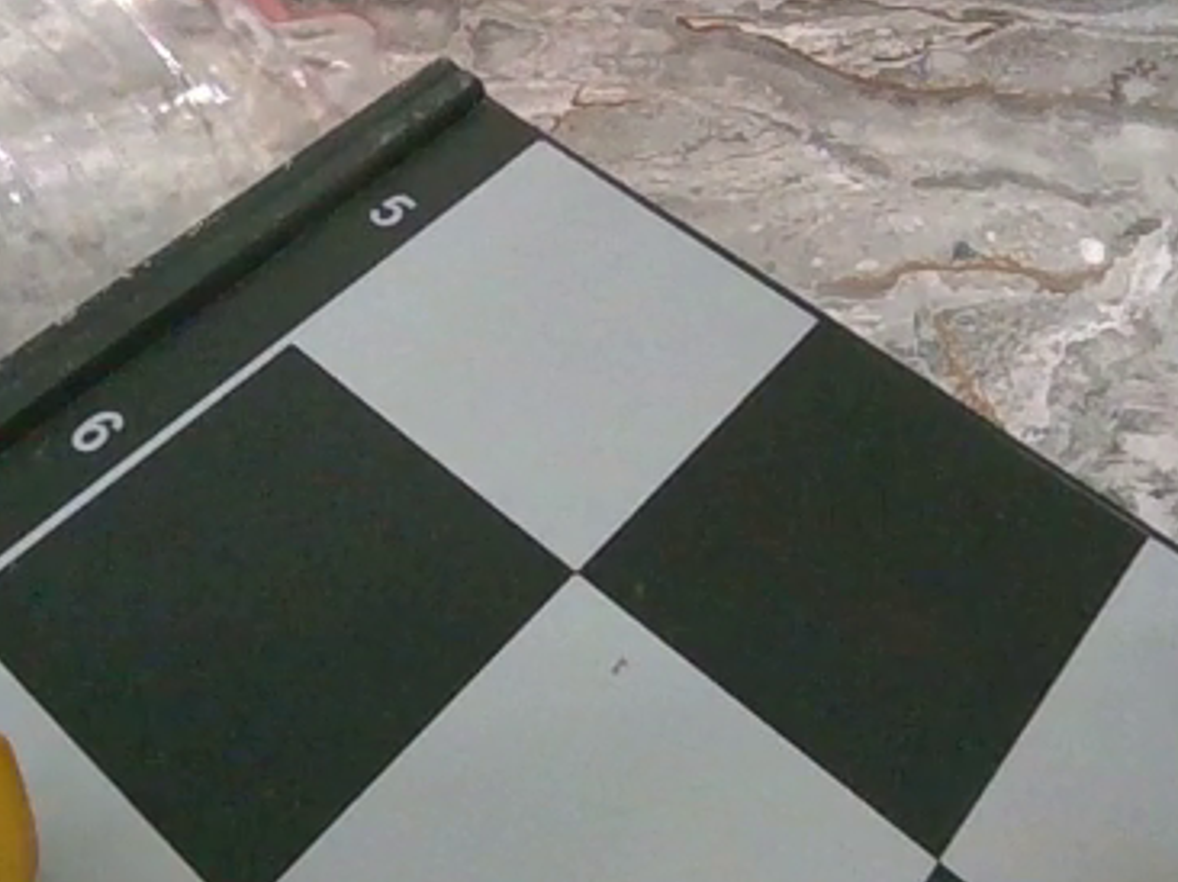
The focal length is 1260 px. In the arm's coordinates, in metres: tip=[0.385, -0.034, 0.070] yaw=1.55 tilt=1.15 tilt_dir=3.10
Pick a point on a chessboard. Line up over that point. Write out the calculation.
Chessboard: at (523, 664)
Spot straight below the gripper: (645, 840)
Error right in the image ≈ -0.010 m
Error up in the image ≈ 0.015 m
Image right, in the arm's axes = (cos(yaw), sin(yaw)) = (cos(1.55), sin(1.55)) = (0.021, 1.000)
Image up, in the arm's axes = (-sin(yaw), cos(yaw)) = (-1.000, 0.021)
Move = error right × image right + error up × image up = -0.010 × (0.021, 1.000) + 0.015 × (-1.000, 0.021) = (-0.015, -0.010) m
Goal = tip + move = (0.385, -0.034) + (-0.015, -0.010) = (0.370, -0.044) m
Distance to move = √((-0.015)² + (-0.010)²) = 0.018 m
Lined up before moving (within 0.02 m)? 0.018 < 0.02, so yes
